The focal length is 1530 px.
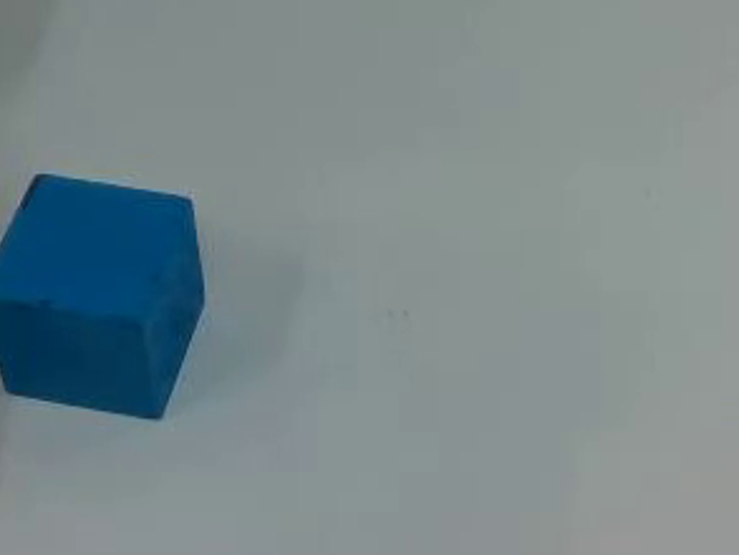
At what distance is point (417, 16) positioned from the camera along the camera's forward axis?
58.5 centimetres

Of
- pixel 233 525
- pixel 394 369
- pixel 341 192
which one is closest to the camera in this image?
pixel 233 525

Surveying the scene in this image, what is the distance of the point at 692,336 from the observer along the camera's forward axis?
0.487 metres

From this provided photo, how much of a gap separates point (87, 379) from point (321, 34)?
183 millimetres

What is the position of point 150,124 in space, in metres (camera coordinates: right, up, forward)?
(-0.078, 0.055, 0.548)

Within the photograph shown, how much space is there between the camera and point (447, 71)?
56.5 centimetres

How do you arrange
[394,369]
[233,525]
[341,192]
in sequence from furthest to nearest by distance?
[341,192], [394,369], [233,525]

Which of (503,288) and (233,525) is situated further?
(503,288)

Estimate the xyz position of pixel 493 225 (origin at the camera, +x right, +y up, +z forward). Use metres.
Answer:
(0.042, 0.017, 0.517)

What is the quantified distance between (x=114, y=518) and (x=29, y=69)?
19.7 centimetres

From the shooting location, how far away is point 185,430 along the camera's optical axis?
46.5 centimetres

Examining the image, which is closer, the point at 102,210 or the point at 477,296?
the point at 102,210

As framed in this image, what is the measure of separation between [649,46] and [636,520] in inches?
8.04

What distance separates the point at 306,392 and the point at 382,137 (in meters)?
0.113

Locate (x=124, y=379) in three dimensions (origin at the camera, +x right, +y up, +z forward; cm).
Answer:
(-7.3, -3.0, 45.5)

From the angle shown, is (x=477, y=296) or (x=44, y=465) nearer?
(x=44, y=465)

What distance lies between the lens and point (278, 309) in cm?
49.5

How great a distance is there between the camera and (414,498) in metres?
0.450

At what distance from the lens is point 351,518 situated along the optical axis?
446 millimetres

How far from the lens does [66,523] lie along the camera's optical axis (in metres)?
0.444

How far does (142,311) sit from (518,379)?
121 mm

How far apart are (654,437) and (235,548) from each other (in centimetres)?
13.0

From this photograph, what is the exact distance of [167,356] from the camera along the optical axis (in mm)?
462
